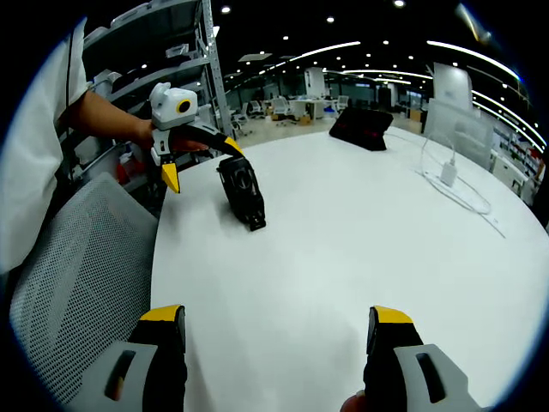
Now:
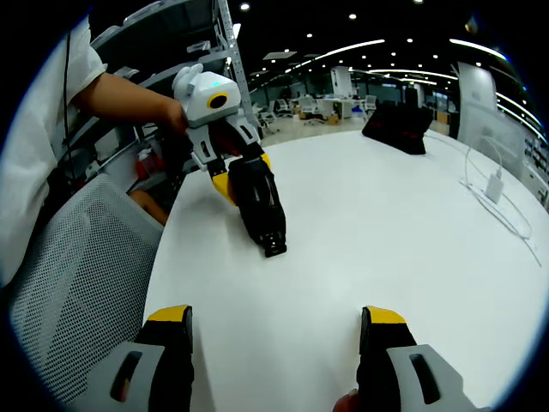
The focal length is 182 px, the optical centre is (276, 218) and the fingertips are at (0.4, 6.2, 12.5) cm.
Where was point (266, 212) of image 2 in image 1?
[250, 197]
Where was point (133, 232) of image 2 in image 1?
[132, 224]
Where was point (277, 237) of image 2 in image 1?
[258, 214]
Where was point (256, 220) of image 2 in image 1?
[243, 203]
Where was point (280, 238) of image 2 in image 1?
[261, 217]
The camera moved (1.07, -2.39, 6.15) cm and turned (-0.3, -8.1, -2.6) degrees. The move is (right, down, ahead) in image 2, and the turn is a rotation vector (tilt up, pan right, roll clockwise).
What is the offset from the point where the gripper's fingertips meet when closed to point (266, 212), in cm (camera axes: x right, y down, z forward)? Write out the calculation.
In image 1: (250, 197)
Lens distortion: small
Corrected for the turn = (250, 197) rotated by (0.3, 8.1, 2.6) degrees = (277, 196)
Disparity in y = 196 − 212 = -16 px
Pixels from centre = 196 − 218 = -22 px
Depth = (focal length × move down − pixels from centre × move ahead) / disparity = (182 × (-2.39) − (-22) × 6.15) / (-16) = (-434.98 − (-135.3)) / (-16) = -299.68 / (-16) = 18.7 cm
Right of the camera = (x − centre x) × depth / focal length = (266 − 276) × 18.7 / 182 = -1.0 cm
Down from the camera = (y − centre y) × depth / focal length = (212 − 218) × 18.7 / 182 = -0.6 cm
From the fingertips = (right, down, depth) − fingertips = (-1.0, -0.6, 18.7) − (0.4, 6.2, 12.5) = (-1.4, -6.8, 6.2) cm
Would the fingertips close on that exact spot? no
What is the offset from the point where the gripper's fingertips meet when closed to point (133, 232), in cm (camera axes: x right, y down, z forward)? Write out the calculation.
In image 1: (132, 224)
Lens distortion: large, but it has little effect on this depth
Corrected for the turn = (132, 224) rotated by (0.3, 8.1, 2.6) degrees = (170, 217)
Disparity in x = 170 − 133 = 37 px
Pixels from centre = 170 − 276 = -106 px
Depth = (focal length × move right − pixels from centre × move ahead) / disparity = (182 × 1.07 − (-106) × 6.15) / 37 = (194.74 − (-651.9)) / 37 = 846.64 / 37 = 22.9 cm
Right of the camera ≈ -23.4 cm
Down from the camera ≈ 2.3 cm
From the fingertips = (right, down, depth) − fingertips = (-23.4, 2.3, 22.9) − (0.4, 6.2, 12.5) = (-23.8, -3.9, 10.4) cm
Would the fingertips close on that exact spot? no
